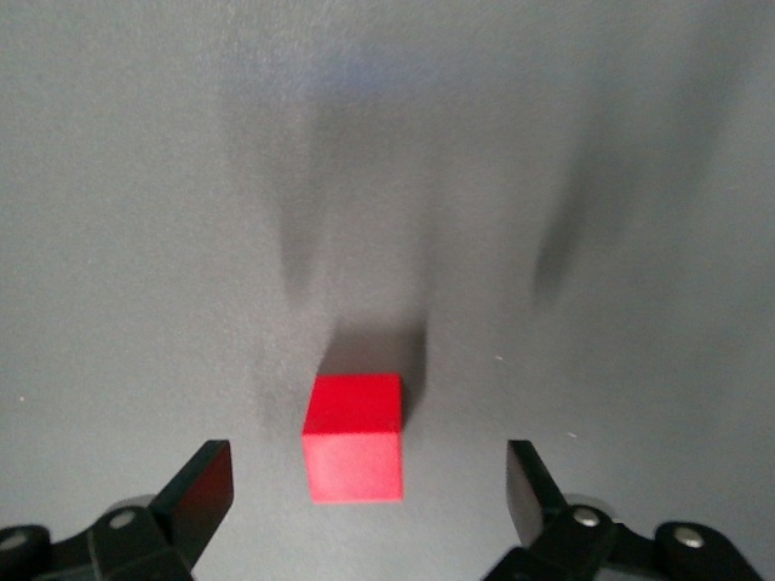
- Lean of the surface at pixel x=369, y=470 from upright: 85°
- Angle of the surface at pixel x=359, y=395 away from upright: 3°
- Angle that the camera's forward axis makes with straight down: 25°
